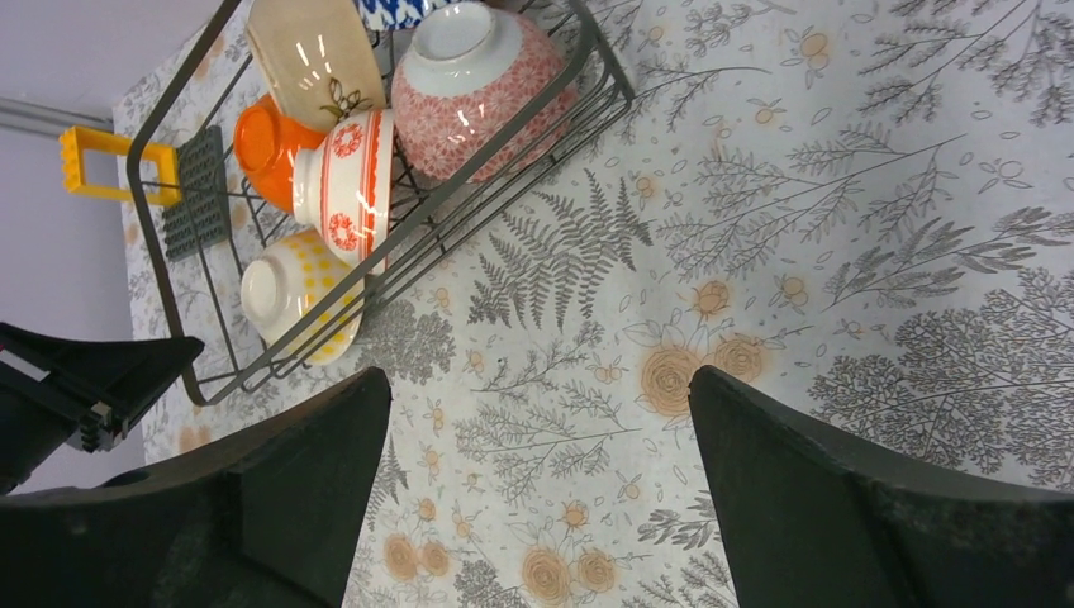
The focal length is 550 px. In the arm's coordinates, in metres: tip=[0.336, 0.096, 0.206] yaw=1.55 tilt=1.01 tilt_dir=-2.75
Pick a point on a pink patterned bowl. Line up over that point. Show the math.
Pink patterned bowl: at (483, 60)
Where the gripper would land: (729, 344)
Gap right in the picture ≈ -0.099 m
Gap up in the picture ≈ 0.153 m
Picture right, in the arm's axes = (cos(yaw), sin(yaw)) = (cos(1.55), sin(1.55)) = (0.021, 1.000)
Picture up, in the arm's axes = (-sin(yaw), cos(yaw)) = (-1.000, 0.021)
Move = gap right * picture right + gap up * picture up = -0.099 * (0.021, 1.000) + 0.153 * (-1.000, 0.021) = (-0.155, -0.096) m
Goal = tip + move = (0.336, 0.096) + (-0.155, -0.096) = (0.181, 0.000) m
Length of the move = sqrt((-0.155)^2 + (-0.096)^2) = 0.182 m
Lined up already (within 0.02 m)? 0.182 >= 0.02, so no
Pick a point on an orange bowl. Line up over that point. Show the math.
Orange bowl: at (274, 136)
Where the gripper would land: (729, 344)
Gap right in the picture ≈ -0.320 m
Gap up in the picture ≈ 0.157 m
Picture right, in the arm's axes = (cos(yaw), sin(yaw)) = (cos(1.55), sin(1.55)) = (0.021, 1.000)
Picture up, in the arm's axes = (-sin(yaw), cos(yaw)) = (-1.000, 0.021)
Move = gap right * picture right + gap up * picture up = -0.320 * (0.021, 1.000) + 0.157 * (-1.000, 0.021) = (-0.164, -0.317) m
Goal = tip + move = (0.336, 0.096) + (-0.164, -0.317) = (0.172, -0.221) m
Length of the move = sqrt((-0.164)^2 + (-0.317)^2) = 0.357 m
Lined up already (within 0.02 m)? 0.357 >= 0.02, so no
